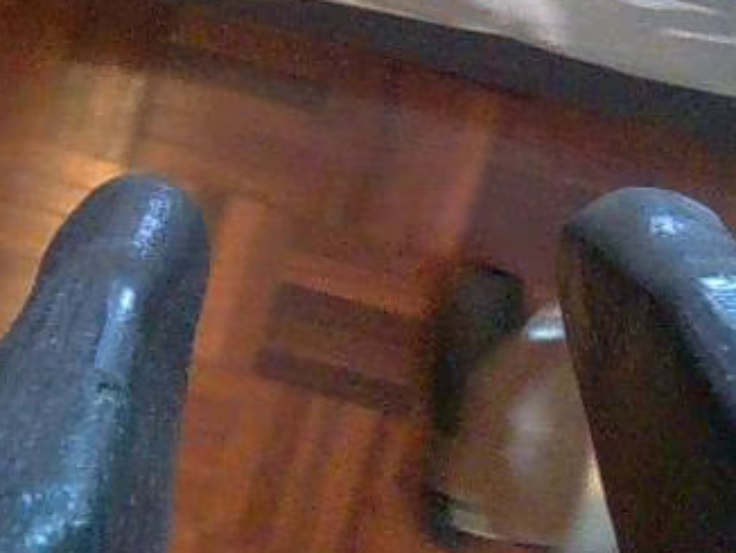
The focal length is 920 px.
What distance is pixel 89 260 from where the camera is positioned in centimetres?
7.9

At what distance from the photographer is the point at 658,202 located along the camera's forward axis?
0.091 meters

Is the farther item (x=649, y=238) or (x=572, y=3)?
(x=572, y=3)

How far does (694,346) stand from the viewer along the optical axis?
7.3 centimetres

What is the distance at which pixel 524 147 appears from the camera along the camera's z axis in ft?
2.283

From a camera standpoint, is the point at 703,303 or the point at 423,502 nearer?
the point at 703,303

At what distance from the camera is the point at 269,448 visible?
2.414ft

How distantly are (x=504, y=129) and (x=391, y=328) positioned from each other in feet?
0.581

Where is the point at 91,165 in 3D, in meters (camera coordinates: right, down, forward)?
(-0.219, -0.088, 0.701)

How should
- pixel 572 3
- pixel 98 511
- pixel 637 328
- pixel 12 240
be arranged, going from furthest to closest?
pixel 12 240, pixel 572 3, pixel 637 328, pixel 98 511

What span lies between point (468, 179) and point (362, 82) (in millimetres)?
111

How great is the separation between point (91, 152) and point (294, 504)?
32.4cm

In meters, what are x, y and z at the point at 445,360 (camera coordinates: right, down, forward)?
(0.058, 0.061, 0.688)

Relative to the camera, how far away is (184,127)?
2.282 ft

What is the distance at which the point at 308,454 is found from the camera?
0.736m

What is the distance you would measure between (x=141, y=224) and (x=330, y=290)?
62.8 centimetres

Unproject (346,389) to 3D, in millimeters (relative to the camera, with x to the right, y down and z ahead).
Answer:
(-17, 88, 727)

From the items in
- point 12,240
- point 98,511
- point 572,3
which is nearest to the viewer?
point 98,511

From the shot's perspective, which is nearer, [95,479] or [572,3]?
[95,479]

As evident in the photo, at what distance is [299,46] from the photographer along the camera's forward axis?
0.682 m

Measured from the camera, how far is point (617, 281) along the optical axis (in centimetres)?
9.0

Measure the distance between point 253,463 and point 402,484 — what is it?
11.9cm
